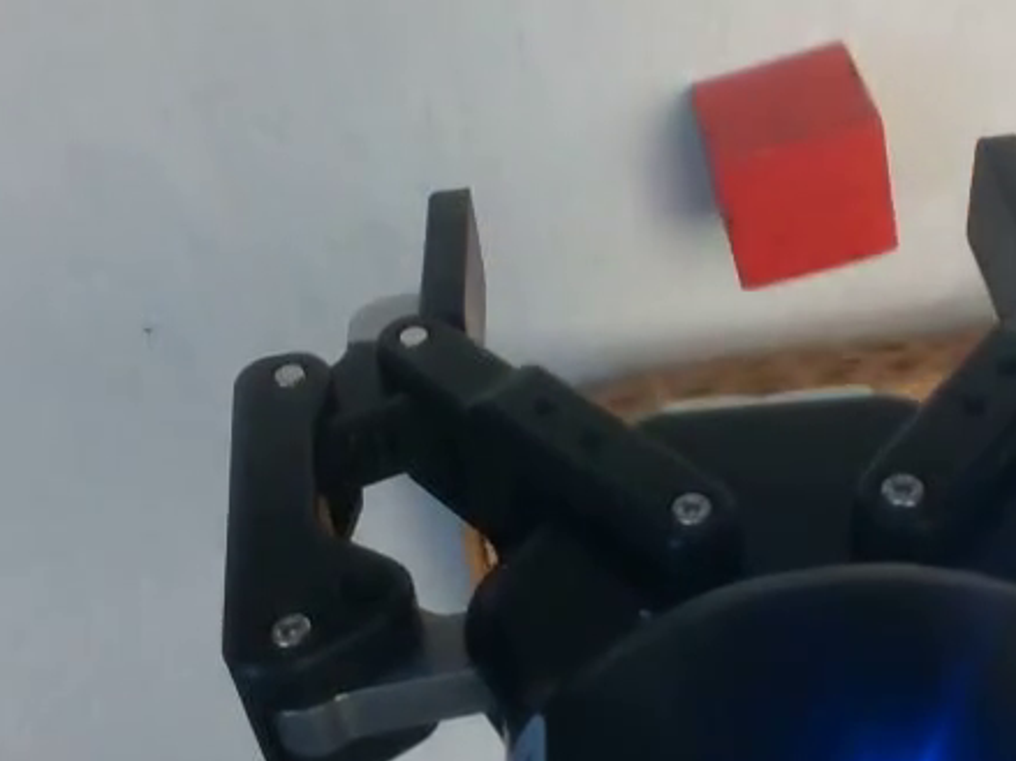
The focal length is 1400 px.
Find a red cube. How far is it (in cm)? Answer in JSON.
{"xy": [792, 123], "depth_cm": 41.6}
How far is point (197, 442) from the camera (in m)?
0.531
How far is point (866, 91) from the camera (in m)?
0.418
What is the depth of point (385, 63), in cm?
43.6
